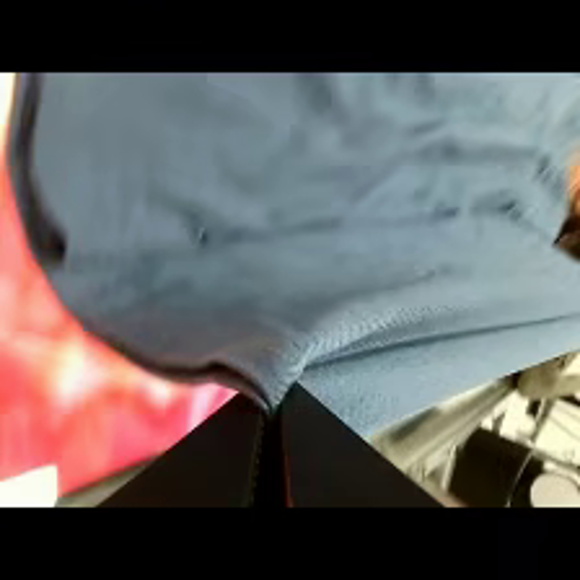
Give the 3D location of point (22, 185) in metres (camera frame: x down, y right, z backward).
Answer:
(-0.044, -0.094, -0.236)

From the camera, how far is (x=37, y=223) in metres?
0.245

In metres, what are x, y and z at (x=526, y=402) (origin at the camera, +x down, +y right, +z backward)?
(0.167, 0.416, -1.008)

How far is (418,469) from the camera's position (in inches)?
25.68

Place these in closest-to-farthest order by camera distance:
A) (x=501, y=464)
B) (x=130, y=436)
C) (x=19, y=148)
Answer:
(x=19, y=148) → (x=130, y=436) → (x=501, y=464)

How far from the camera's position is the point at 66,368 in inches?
11.00

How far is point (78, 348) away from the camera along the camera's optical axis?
0.281m

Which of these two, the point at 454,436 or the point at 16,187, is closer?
the point at 16,187

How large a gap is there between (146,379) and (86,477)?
0.056m

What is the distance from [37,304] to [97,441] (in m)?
0.083

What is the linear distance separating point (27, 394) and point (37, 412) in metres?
0.011

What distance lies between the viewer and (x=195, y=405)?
356 mm

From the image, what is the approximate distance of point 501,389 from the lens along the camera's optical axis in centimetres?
89.9

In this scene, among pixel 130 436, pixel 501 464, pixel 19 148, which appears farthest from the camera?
pixel 501 464

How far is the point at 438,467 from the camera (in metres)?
0.715

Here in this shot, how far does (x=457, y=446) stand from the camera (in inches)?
28.88

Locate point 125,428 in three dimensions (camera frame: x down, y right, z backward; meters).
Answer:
(0.066, -0.074, -0.318)

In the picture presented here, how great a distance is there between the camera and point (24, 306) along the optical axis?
25.7 cm

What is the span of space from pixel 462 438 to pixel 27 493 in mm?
577

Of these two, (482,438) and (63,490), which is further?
(482,438)

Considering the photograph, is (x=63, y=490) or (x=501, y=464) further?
(x=501, y=464)

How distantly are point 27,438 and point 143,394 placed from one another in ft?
0.209
